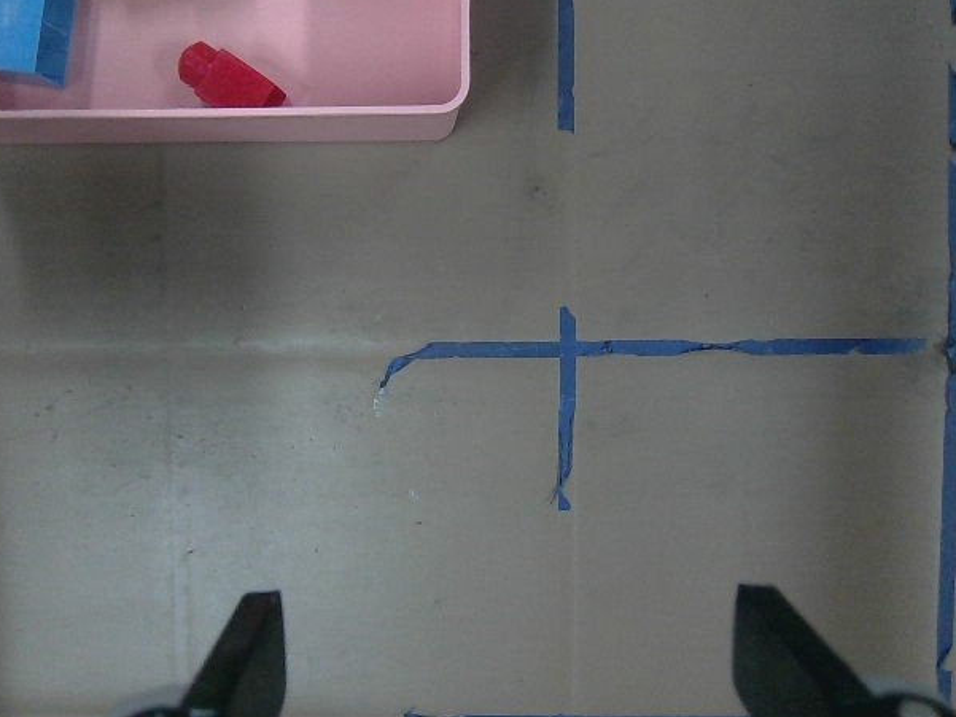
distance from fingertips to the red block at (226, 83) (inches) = 14
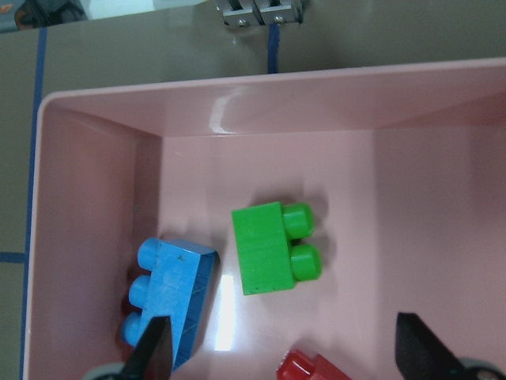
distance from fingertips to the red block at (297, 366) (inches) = 5
